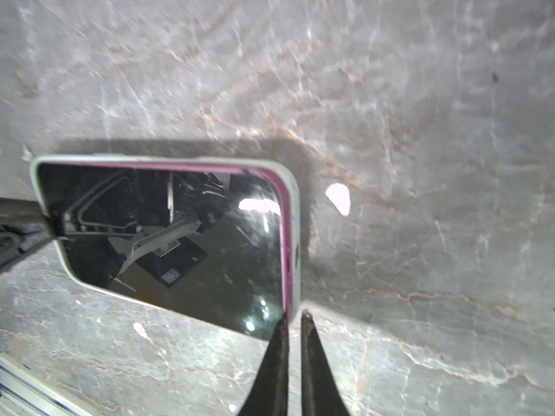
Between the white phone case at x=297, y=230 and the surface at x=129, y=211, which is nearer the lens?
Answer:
the white phone case at x=297, y=230
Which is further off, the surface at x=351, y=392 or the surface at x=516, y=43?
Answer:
the surface at x=351, y=392
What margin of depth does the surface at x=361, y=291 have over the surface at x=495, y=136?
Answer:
0.031 metres
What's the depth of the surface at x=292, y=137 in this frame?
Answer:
0.092 metres
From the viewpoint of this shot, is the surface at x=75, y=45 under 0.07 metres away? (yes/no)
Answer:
no
